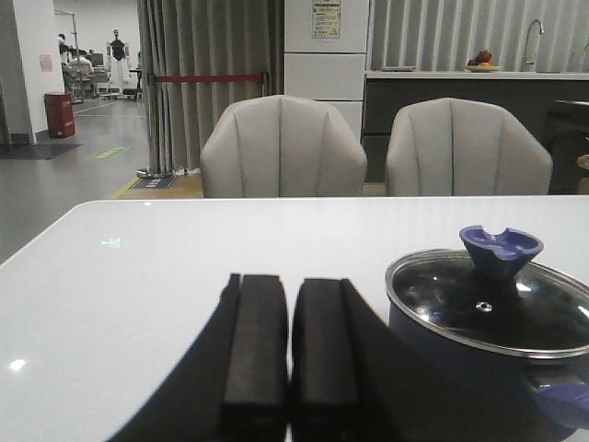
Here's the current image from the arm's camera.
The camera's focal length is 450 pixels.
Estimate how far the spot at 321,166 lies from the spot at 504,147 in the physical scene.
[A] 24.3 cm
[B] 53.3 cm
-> [B] 53.3 cm
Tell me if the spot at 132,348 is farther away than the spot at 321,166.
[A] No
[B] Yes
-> [A] No
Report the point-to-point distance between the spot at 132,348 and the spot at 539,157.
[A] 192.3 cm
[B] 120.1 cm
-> [B] 120.1 cm
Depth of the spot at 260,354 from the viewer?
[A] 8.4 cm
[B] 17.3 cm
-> [A] 8.4 cm
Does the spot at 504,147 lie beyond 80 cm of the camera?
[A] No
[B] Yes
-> [B] Yes
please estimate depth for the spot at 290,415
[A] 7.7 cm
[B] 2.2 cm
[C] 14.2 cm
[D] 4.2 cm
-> [A] 7.7 cm
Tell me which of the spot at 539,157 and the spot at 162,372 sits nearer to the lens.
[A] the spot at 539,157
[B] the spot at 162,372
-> [B] the spot at 162,372
